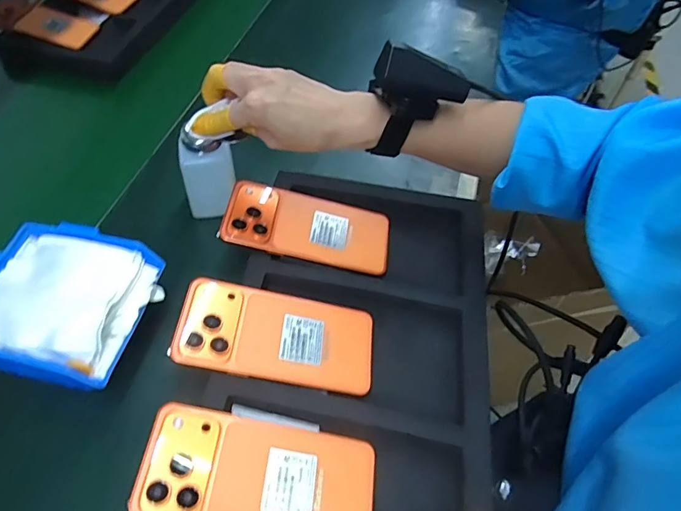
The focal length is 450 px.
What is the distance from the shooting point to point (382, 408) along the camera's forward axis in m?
0.359

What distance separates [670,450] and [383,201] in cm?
31.1

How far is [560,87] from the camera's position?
109.2cm

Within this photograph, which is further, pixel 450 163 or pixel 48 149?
pixel 48 149

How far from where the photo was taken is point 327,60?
3.310ft

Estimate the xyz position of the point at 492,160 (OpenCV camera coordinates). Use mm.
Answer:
(126, -80, 392)

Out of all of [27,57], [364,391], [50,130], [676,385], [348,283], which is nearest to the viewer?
[676,385]

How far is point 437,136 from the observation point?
0.385 m

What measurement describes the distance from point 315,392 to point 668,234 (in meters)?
0.256

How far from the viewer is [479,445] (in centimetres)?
34.2

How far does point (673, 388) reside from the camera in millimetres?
243

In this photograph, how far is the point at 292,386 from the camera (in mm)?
359

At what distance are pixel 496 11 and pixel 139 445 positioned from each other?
2.666 feet

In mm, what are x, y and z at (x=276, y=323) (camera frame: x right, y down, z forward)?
(-55, 58, 385)

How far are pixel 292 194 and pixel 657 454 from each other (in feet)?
1.142

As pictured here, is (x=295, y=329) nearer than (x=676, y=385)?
No

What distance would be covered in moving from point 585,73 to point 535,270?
0.453 m

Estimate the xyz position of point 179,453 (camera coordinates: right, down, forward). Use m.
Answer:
(-0.114, 0.139, 0.311)

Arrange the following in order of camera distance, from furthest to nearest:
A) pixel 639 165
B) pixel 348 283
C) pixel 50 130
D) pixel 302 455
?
pixel 50 130 → pixel 348 283 → pixel 302 455 → pixel 639 165

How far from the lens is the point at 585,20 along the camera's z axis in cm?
98.3

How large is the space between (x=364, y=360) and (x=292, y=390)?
6.7cm

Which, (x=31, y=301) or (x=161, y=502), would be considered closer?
(x=161, y=502)

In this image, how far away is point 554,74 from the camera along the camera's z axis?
1.062 m
